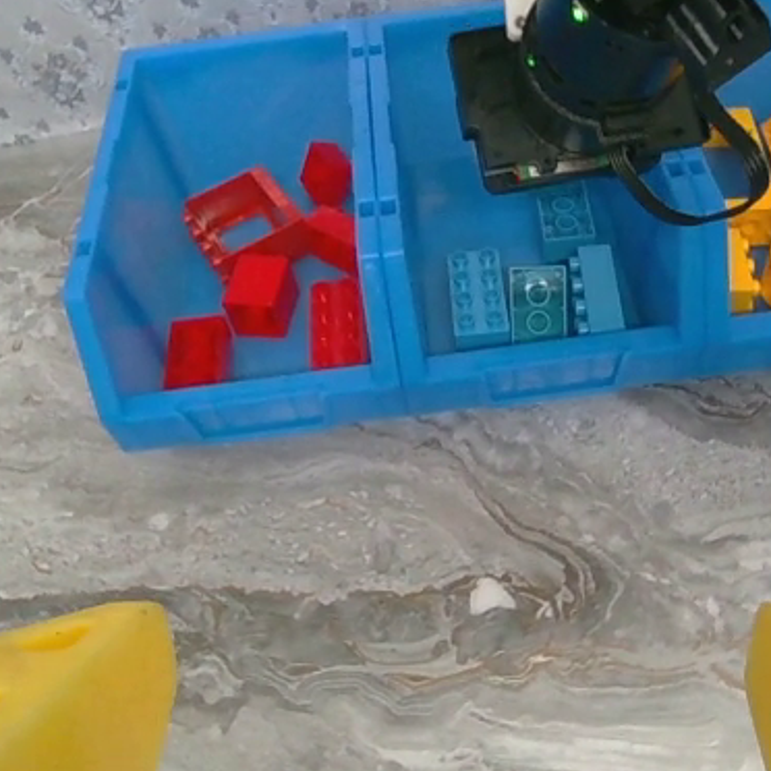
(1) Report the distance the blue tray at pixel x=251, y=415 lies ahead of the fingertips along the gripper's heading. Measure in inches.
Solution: 11.3in forward.
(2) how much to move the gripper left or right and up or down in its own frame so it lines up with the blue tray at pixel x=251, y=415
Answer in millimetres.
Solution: You'd move 104mm to the left and 140mm down.
